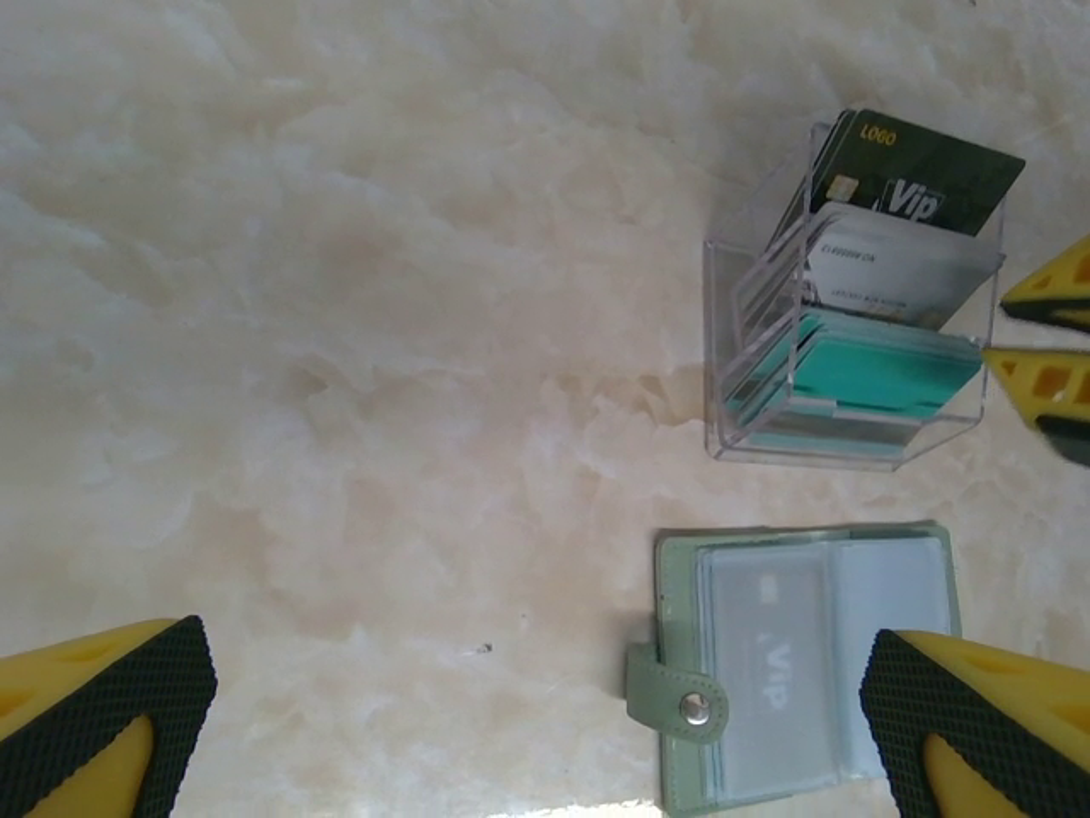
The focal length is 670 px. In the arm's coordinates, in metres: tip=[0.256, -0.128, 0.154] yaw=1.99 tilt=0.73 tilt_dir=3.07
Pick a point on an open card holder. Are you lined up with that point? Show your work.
Open card holder: pixel (801, 667)
Spot straight below the gripper: (370, 584)
Gap right in the picture ≈ 0.172 m
Gap up in the picture ≈ -0.035 m
Picture right, in the arm's axes = (cos(yaw), sin(yaw)) = (cos(1.99), sin(1.99)) = (-0.407, 0.913)
Picture up, in the arm's axes = (-sin(yaw), cos(yaw)) = (-0.913, -0.407)
Move = gap right × picture right + gap up × picture up = 0.172 × (-0.407, 0.913) + (-0.035) × (-0.913, -0.407) = (-0.038, 0.171) m
Target = tip + move = (0.256, -0.128) + (-0.038, 0.171) = (0.218, 0.043) m
Distance to move = √((-0.038)² + 0.171²) = 0.175 m
Lined up (within 0.02 m)? 0.175 ≥ 0.02, so no
